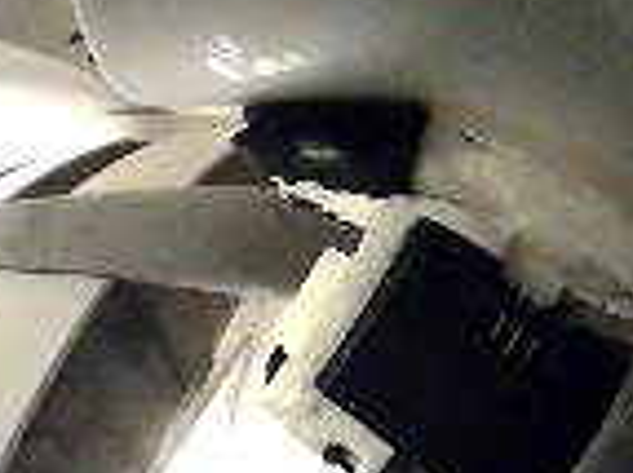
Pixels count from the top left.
What's the distance to the spot at pixel (130, 227) from the camera position in m? Approx. 1.77m.
Estimate the camera's range to the spot at pixel (28, 435). Answer in m. Approx. 1.07m.
The spot at pixel (126, 263) is how far from the camera in m? Approx. 1.77m.
Is the spot at pixel (196, 386) set back farther from the camera than the spot at pixel (68, 249)? Answer yes or no. Yes.
